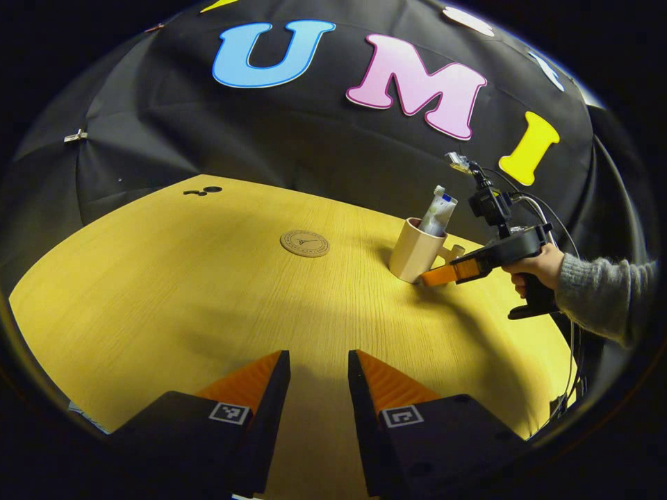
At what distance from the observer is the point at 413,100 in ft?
1.371

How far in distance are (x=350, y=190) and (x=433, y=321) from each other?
1.530 ft

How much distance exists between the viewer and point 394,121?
468 millimetres

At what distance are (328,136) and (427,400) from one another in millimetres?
612

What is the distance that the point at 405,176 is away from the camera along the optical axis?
0.575 meters

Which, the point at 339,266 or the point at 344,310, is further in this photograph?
the point at 339,266

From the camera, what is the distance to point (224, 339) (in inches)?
7.72

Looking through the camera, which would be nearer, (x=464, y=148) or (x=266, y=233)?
(x=266, y=233)

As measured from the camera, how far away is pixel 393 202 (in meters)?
0.635

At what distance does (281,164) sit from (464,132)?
0.537 meters

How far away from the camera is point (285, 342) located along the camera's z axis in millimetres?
218

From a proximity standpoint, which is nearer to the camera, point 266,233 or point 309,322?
point 309,322

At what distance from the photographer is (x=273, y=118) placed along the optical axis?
480mm

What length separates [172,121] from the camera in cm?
42.9

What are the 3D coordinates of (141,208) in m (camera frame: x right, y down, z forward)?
(-0.432, -0.112, 0.355)

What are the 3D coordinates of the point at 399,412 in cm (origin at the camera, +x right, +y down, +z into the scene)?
(2.9, 7.7, 6.6)

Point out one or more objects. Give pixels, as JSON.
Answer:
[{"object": "small metal clip", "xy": [74, 137]}]

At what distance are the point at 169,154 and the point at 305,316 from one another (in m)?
0.691
